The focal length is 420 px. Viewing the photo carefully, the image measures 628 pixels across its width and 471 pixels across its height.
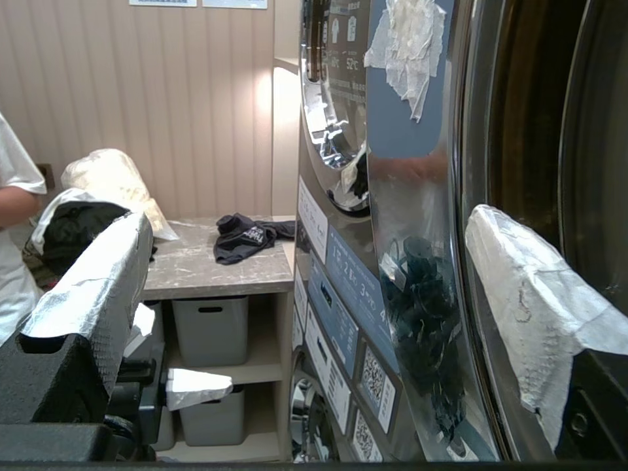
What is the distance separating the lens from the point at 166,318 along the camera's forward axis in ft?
4.574

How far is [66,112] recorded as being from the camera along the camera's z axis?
1317mm

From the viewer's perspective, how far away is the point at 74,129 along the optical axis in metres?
1.345

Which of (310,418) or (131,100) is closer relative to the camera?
(310,418)

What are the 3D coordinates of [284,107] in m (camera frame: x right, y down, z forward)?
(-0.103, -0.432, 1.433)

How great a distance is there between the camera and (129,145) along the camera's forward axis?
4.627 ft

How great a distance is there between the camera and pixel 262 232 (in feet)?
4.483

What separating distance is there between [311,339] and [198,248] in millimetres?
650

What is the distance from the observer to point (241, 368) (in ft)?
4.837

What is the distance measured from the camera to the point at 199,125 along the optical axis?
1439 mm

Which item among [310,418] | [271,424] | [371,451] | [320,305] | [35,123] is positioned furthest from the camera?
[271,424]

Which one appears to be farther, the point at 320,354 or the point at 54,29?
the point at 54,29

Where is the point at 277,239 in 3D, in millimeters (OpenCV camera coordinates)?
(-128, 11, 1443)

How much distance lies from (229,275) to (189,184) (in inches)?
17.75

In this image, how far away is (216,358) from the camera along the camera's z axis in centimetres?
144.1

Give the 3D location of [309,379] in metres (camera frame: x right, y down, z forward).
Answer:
(-0.015, 0.363, 1.079)

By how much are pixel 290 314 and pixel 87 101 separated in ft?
3.103

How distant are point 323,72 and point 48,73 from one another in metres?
1.014

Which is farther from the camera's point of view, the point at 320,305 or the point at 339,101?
the point at 320,305

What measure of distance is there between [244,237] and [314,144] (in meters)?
0.665

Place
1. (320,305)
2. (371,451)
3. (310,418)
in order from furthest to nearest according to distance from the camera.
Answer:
1. (310,418)
2. (320,305)
3. (371,451)

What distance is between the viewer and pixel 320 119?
0.771 meters

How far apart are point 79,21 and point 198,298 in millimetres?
918
